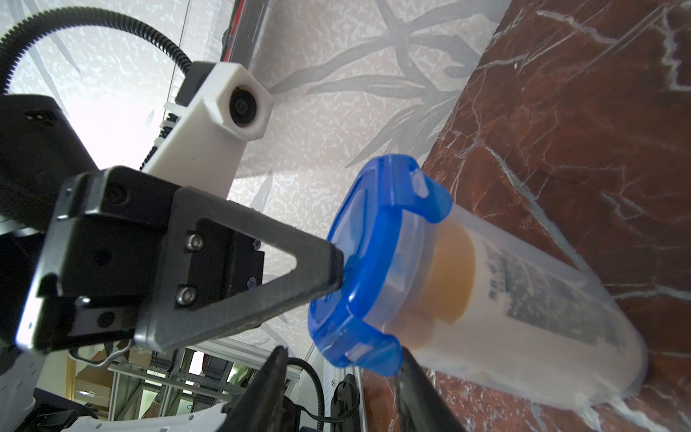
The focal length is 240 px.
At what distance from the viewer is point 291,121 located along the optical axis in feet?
1.485

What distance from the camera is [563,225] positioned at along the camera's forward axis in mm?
168

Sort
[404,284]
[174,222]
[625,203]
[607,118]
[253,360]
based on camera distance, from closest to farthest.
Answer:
[404,284], [174,222], [625,203], [607,118], [253,360]

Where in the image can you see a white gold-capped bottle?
[451, 276]

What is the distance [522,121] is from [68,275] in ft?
1.095

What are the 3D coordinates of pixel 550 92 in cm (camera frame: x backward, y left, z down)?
(-22.0, -19.3, -10.6)

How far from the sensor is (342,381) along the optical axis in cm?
36.3

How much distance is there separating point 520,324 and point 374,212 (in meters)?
0.073

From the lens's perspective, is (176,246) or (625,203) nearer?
(176,246)

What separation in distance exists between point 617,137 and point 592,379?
14.2 centimetres

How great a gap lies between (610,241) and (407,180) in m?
0.143

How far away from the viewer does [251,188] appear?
49.8 cm

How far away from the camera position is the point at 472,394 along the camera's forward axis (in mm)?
185

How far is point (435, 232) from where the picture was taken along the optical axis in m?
0.089

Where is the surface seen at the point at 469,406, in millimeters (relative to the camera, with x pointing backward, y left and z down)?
(-183, -100, 133)

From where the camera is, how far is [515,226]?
0.202 m

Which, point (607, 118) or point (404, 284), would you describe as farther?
point (607, 118)

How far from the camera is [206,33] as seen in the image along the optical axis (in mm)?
399
